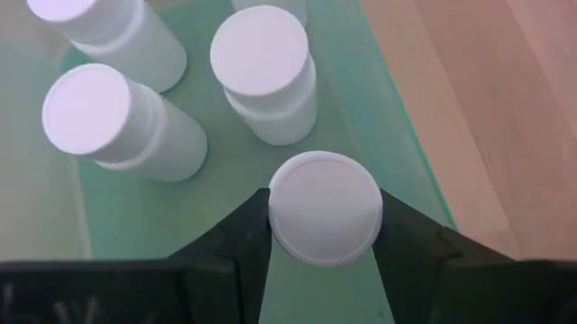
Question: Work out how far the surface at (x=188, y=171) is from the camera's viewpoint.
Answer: 161 mm

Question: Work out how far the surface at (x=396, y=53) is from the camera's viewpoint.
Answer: 169 mm

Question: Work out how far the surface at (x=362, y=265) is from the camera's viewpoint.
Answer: 151 mm

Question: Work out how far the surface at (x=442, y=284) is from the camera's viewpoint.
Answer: 62 mm

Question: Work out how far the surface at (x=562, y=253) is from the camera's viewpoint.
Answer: 142 mm

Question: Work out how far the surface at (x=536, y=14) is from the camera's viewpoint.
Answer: 165 mm

